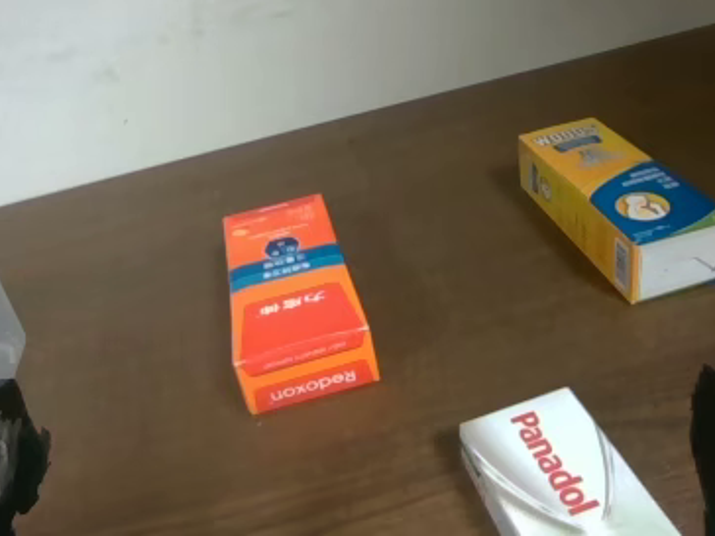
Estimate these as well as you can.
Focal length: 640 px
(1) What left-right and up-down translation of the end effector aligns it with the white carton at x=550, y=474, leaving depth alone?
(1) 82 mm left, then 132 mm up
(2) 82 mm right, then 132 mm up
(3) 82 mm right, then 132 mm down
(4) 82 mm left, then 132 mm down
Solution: 3
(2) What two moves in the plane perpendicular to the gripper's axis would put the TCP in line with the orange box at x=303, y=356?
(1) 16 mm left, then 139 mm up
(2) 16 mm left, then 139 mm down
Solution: 2
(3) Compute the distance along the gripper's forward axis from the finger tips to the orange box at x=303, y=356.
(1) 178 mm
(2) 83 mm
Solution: 1
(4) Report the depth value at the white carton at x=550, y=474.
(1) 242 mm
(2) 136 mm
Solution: 1
